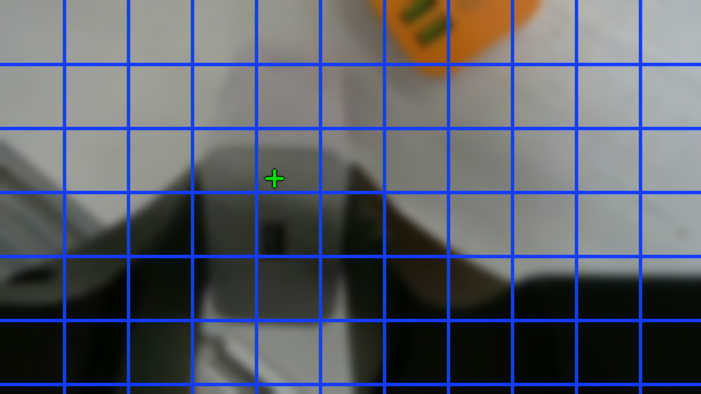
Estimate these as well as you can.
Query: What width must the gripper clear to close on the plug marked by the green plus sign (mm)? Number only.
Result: 32
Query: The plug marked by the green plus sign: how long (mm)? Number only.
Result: 76
